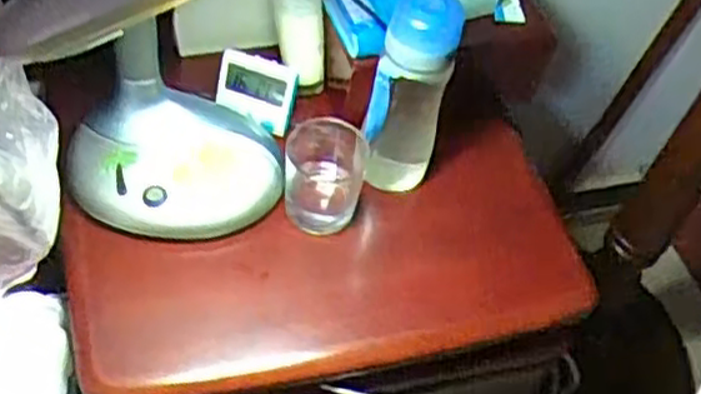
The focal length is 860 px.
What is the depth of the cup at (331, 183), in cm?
79.6
